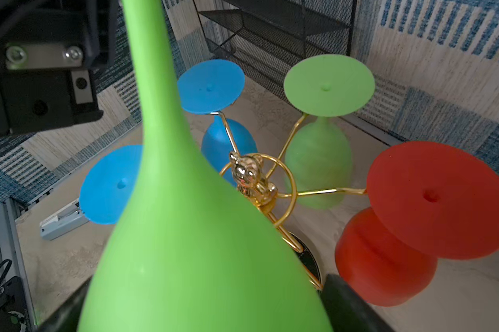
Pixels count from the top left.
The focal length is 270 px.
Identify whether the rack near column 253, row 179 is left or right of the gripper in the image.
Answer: right
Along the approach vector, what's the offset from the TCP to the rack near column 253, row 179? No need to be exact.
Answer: 9 centimetres
